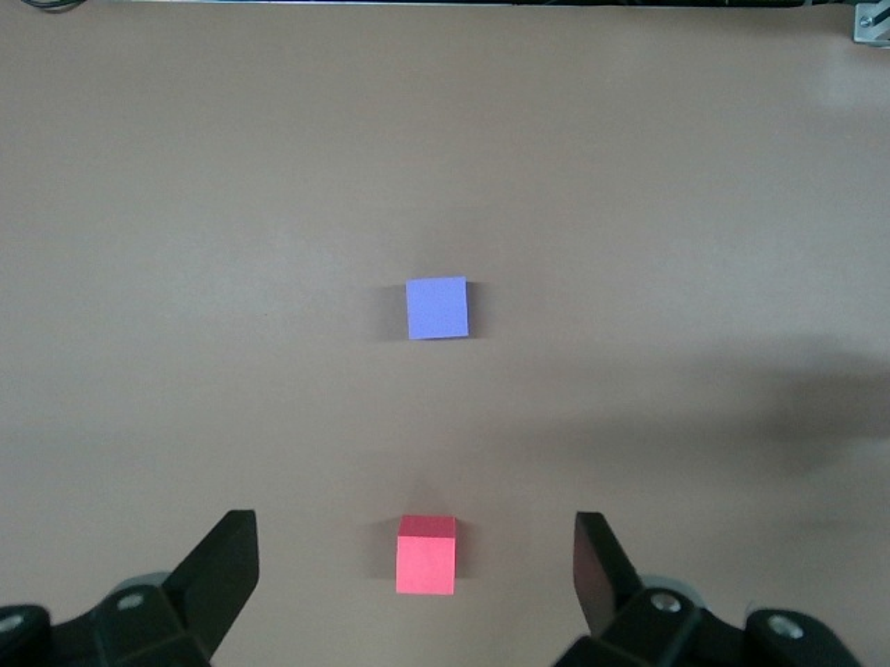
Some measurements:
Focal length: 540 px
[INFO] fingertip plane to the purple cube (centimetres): 39
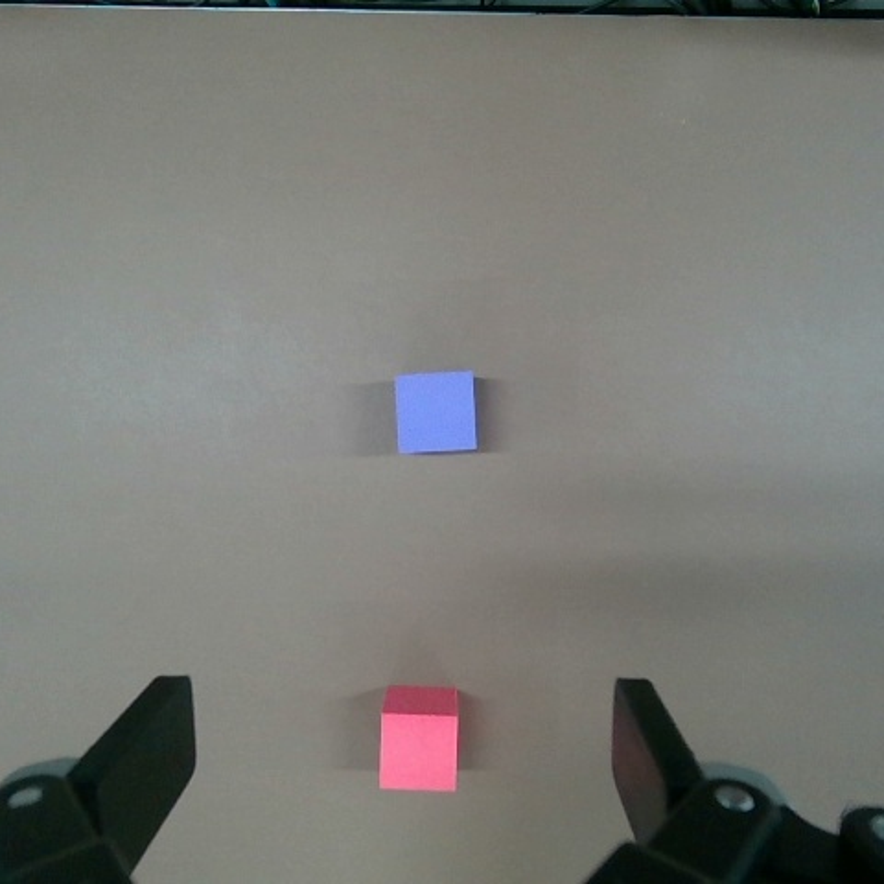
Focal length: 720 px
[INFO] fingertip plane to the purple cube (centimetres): 39
